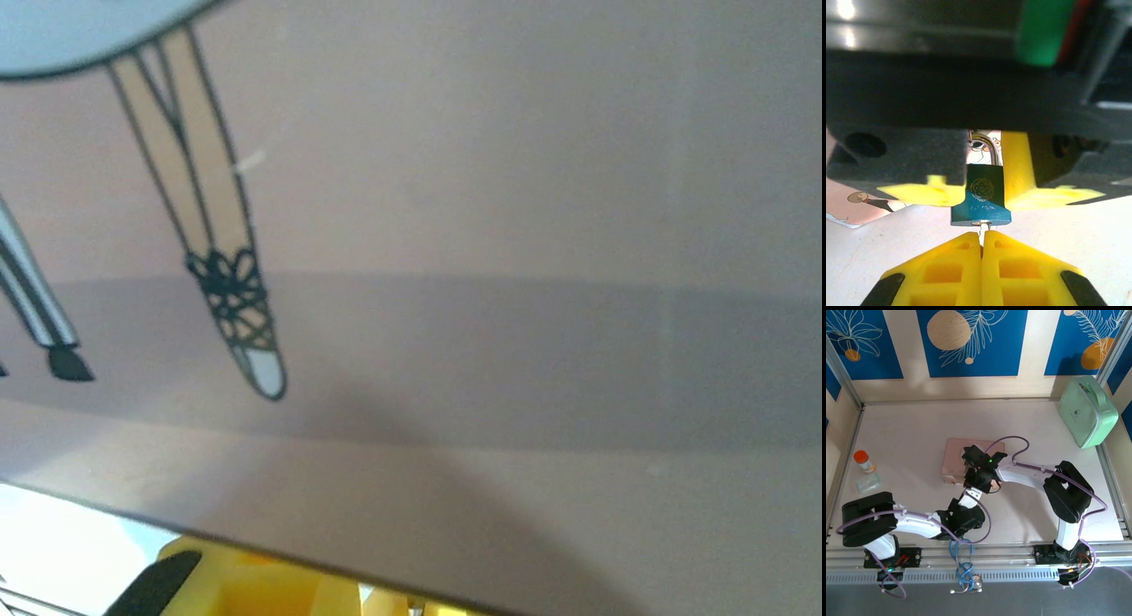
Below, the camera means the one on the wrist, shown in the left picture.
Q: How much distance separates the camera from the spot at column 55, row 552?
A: Depth: 366 millimetres.
